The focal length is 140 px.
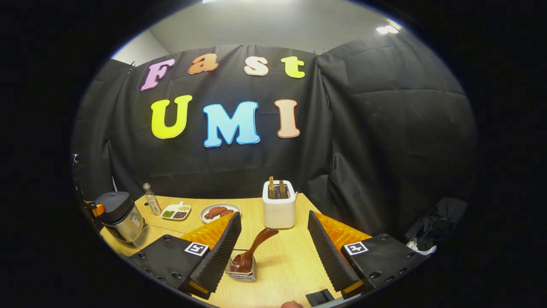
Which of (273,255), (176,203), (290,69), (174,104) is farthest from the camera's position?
(290,69)

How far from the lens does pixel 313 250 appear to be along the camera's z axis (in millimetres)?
337

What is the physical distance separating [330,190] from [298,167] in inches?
12.38

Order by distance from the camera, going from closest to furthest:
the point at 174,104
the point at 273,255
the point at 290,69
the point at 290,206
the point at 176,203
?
the point at 273,255 < the point at 290,206 < the point at 176,203 < the point at 174,104 < the point at 290,69

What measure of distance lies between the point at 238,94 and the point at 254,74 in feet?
0.78

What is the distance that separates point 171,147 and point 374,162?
4.161ft

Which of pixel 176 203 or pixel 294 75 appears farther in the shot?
pixel 294 75

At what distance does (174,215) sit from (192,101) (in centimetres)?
81.0

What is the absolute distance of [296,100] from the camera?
96.1 cm

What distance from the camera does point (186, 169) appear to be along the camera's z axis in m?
0.78

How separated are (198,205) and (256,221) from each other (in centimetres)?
36.7

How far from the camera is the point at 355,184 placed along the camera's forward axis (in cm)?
74.6

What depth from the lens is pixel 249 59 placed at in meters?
0.84

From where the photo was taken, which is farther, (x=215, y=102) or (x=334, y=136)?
(x=334, y=136)

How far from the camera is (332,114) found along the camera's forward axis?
91.5 cm

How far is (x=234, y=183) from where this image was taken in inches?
35.04

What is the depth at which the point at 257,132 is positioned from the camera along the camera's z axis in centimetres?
90.3

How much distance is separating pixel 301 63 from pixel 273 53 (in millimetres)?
279

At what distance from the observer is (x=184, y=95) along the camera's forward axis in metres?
0.71

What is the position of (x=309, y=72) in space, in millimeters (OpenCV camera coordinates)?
(314, -835, 980)

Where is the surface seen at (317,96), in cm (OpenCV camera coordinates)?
(34.8, -53.7, 96.9)

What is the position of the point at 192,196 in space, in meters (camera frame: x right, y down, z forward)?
(-0.570, 0.321, 0.806)

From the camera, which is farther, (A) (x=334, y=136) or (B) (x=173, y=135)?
(A) (x=334, y=136)
